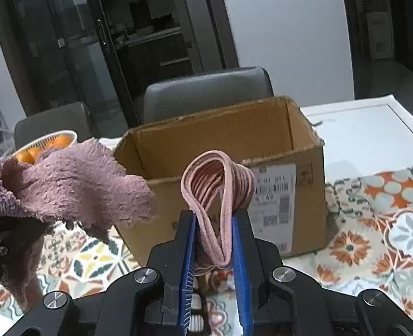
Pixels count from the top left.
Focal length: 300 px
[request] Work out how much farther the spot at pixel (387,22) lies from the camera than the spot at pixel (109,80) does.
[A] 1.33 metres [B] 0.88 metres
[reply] B
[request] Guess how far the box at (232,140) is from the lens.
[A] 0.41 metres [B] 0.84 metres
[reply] A
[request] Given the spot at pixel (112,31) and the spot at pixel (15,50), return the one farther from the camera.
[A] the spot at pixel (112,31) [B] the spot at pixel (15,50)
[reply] A
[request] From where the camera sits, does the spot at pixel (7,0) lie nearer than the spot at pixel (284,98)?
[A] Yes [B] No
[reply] B
